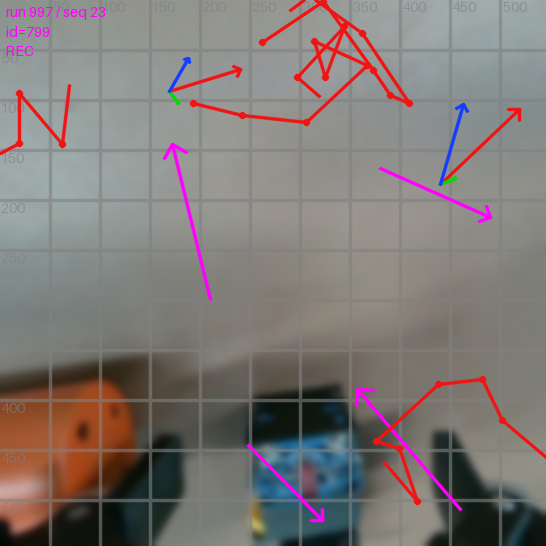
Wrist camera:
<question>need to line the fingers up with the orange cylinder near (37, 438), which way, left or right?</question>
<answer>Left.</answer>
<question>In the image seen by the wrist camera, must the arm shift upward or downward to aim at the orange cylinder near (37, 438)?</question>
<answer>Up.</answer>
